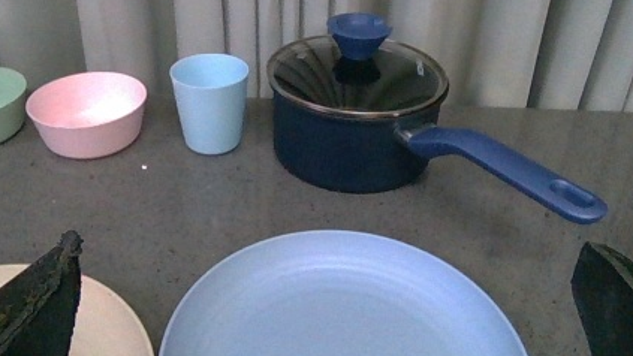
Is the light blue plate located at (x=329, y=352) on the gripper's right or left side? Use a full sentence.
To reach the light blue plate located at (x=329, y=352), the hand has to go right.
Is the gripper to the left of the long handle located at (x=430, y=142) in the image?
Yes
How far does the TCP still need to travel forward to reach the level of the long handle? Use a full sentence.
Only counting the approach direction, the long handle is forward of the fingertip plane by 32.8 cm.
how far do the fingers have to go forward to get to the light blue plate located at (x=329, y=352)
Use a full sentence.
The along-axis distance from the fingertips to the light blue plate located at (x=329, y=352) works out to 18.6 cm.
Report the light blue plate located at (x=329, y=352)'s offset above or below the gripper's aim line in the gripper's frame. Use a full sentence.
The vertical component of the light blue plate located at (x=329, y=352)'s offset from the gripper axis, in the wrist image, is 25.2 cm down.
